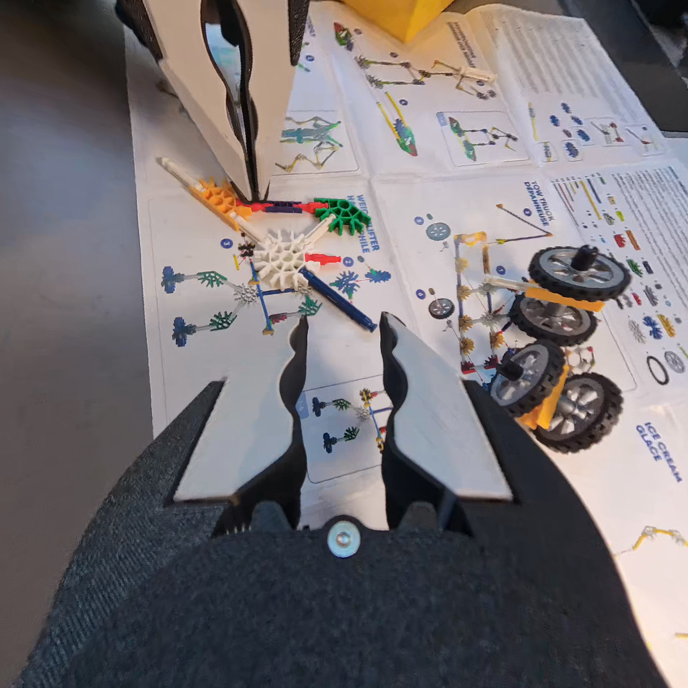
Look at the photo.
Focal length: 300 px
Operator: Figure out whether the orange connector near x=217, y=202 or the yellow box near x=399, y=12 is nearer the camera.
Robot: The orange connector
Operator: Along the viewing direction, how far away is the short red rod near x=254, y=207?
Robot: Around 7.2 inches
Operator: Has the point at x=32, y=533 got more than 2.9 inches of space between it and the camera? Yes or no?
Robot: Yes
